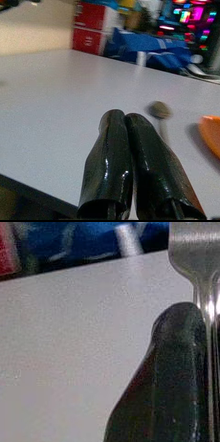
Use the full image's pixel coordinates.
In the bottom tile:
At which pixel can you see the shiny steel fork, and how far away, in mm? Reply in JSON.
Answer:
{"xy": [206, 227], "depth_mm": 125}

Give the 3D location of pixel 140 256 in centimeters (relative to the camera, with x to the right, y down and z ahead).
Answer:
(5.3, -13.3, 68.0)

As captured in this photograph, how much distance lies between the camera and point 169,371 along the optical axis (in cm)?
6.8

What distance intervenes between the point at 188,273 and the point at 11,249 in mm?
632

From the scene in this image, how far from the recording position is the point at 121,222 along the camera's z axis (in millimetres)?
671

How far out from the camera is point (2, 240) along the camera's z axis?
27.32 inches

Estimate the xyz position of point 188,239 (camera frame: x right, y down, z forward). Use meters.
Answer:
(0.026, -0.031, 0.125)

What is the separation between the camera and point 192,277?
11.6cm

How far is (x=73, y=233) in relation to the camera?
68.9cm

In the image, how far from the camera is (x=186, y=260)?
0.121 meters

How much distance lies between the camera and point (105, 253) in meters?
0.701

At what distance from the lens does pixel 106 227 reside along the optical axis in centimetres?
66.3
